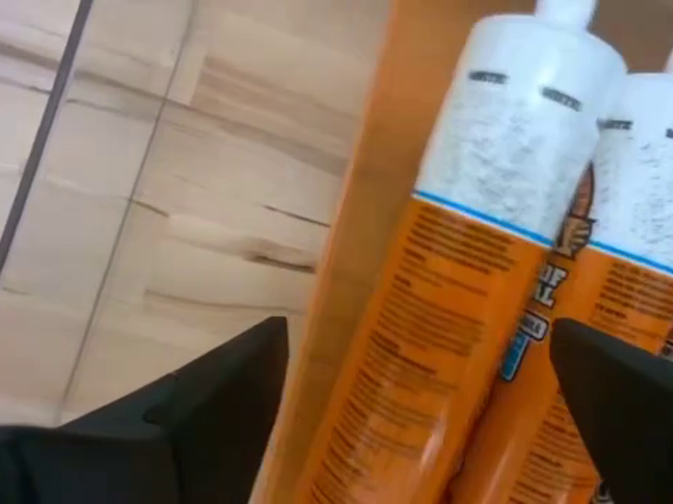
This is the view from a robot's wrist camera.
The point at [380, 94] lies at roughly 19.0 cm from the camera.
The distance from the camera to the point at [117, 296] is 18.3 cm.
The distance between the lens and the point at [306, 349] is 18.8 cm.
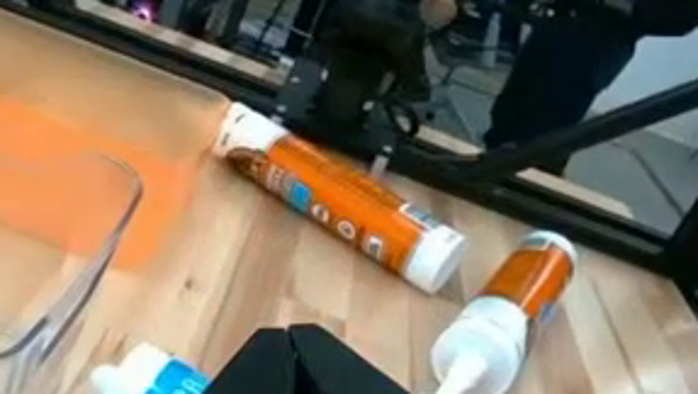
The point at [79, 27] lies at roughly 77.7 cm from the camera.
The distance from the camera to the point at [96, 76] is 60.4 cm.
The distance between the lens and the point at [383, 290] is 58.0 cm.
